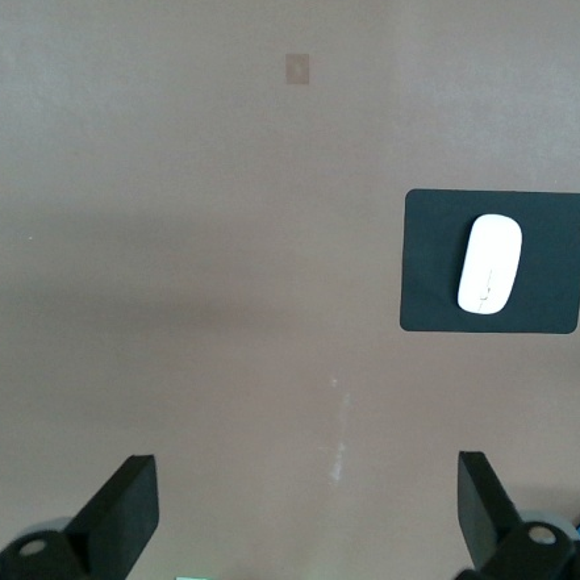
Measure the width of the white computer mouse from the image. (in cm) 5.9
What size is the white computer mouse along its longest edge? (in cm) 10.9
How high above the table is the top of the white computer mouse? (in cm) 2.2
